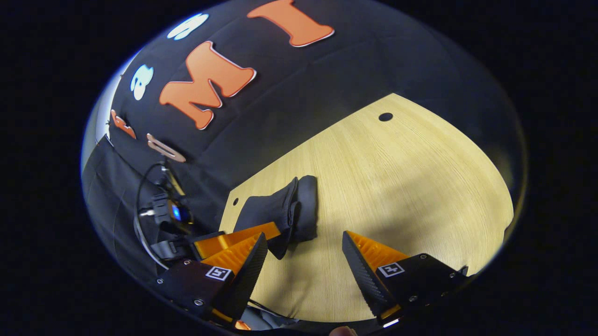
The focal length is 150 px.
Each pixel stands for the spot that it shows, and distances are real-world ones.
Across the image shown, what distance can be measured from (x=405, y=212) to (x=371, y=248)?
199mm

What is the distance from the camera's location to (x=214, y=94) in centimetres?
40.5

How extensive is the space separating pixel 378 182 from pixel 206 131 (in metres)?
0.665

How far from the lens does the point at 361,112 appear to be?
1.727 ft

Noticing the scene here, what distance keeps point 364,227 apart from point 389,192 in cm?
10.3

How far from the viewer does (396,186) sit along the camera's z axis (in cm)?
27.9

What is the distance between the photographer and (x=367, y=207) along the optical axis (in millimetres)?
298

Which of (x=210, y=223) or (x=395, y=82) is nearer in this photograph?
(x=395, y=82)

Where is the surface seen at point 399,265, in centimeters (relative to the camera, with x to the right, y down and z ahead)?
(6.5, 7.0, 6.2)

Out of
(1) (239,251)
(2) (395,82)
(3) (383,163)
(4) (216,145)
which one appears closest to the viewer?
(1) (239,251)

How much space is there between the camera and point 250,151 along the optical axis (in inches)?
26.31

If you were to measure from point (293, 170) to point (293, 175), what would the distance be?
31 mm

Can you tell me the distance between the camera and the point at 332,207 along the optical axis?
1.179 feet

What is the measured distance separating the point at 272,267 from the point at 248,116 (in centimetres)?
59.1

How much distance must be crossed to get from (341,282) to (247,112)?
0.651 m

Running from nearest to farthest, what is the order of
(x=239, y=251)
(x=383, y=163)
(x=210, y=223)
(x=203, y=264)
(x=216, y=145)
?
(x=203, y=264), (x=239, y=251), (x=383, y=163), (x=216, y=145), (x=210, y=223)

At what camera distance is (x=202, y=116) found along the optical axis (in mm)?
465

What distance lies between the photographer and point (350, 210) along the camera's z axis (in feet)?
1.055

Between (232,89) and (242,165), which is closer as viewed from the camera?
(232,89)

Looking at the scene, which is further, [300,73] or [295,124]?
[295,124]

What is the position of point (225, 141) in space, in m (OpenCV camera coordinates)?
(-0.333, -0.153, 0.596)

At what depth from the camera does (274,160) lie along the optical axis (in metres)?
0.738

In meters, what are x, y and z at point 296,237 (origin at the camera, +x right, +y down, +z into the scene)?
(-0.009, 0.185, 0.337)
